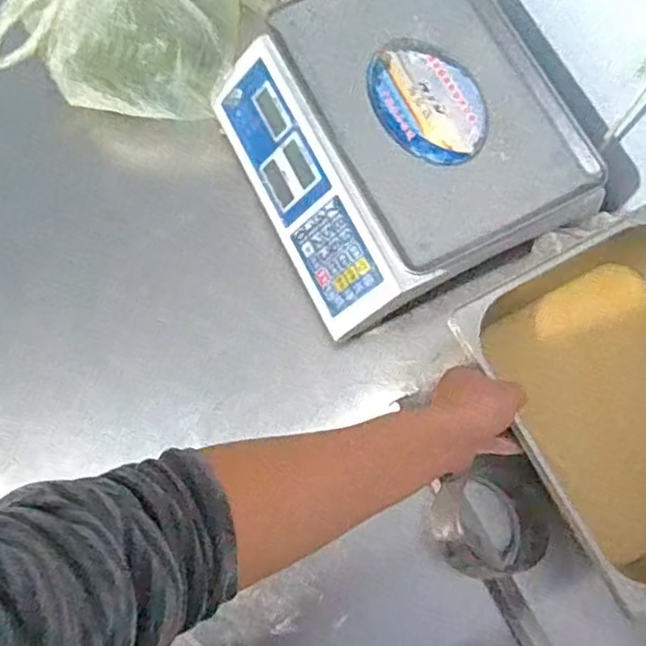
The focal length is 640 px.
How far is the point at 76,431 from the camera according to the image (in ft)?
2.330

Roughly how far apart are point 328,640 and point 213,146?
574mm

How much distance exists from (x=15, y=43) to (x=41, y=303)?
292mm

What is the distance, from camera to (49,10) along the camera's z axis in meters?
0.714

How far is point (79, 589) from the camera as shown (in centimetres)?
27.7

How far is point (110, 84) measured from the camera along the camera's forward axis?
28.57 inches

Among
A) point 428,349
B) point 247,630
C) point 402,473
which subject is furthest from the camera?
point 428,349

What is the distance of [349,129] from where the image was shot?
673 millimetres

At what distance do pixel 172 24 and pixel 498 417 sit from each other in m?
0.507

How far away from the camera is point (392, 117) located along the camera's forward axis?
67.3 cm

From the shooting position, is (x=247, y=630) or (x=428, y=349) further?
(x=428, y=349)

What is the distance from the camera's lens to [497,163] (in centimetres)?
65.8

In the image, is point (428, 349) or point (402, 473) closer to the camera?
point (402, 473)

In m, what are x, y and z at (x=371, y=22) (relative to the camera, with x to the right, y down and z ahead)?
(0.052, -0.322, 0.698)

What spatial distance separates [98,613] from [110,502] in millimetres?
61

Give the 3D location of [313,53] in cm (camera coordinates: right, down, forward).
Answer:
(-1.0, -28.5, 69.2)

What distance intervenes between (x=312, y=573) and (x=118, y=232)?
45.0 cm

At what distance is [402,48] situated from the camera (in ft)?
2.271

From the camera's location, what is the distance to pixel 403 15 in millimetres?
700

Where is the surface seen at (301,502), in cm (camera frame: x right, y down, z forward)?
(-1.5, 12.7, 44.7)

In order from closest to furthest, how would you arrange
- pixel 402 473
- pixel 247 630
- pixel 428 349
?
pixel 402 473 → pixel 247 630 → pixel 428 349

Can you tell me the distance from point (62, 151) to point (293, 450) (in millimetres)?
547

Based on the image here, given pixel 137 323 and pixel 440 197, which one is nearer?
pixel 440 197
